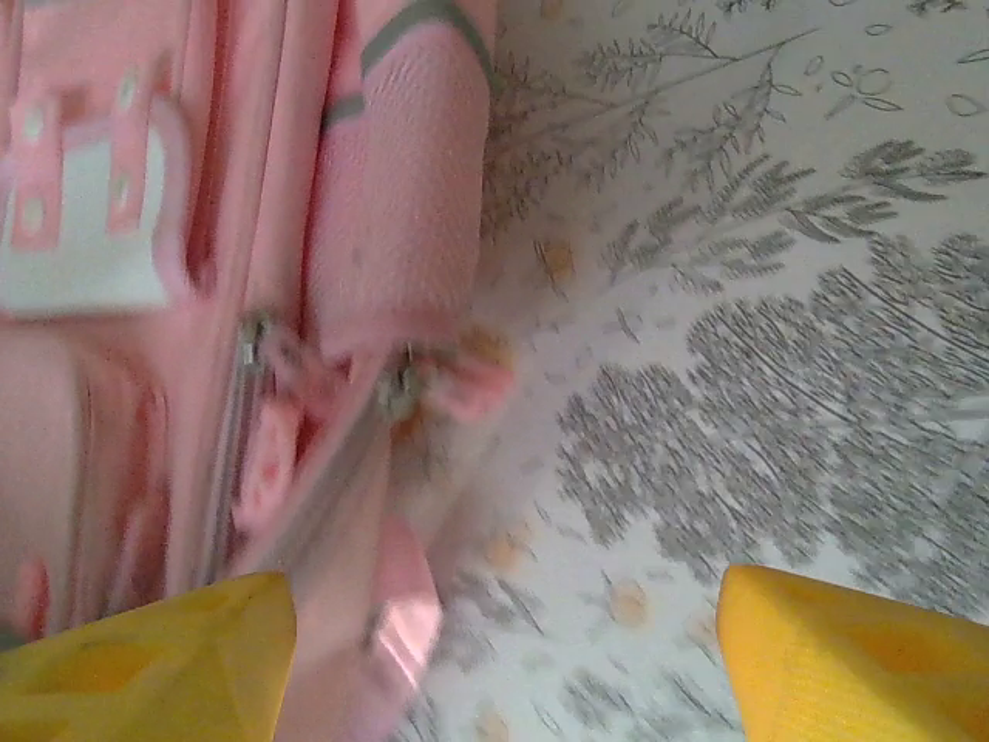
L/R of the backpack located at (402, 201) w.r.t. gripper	left
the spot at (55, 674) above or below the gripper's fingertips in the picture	below
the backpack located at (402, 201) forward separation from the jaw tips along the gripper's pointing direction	9 centimetres
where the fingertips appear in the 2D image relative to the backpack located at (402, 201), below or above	below
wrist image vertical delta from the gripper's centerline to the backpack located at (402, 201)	up 5 centimetres
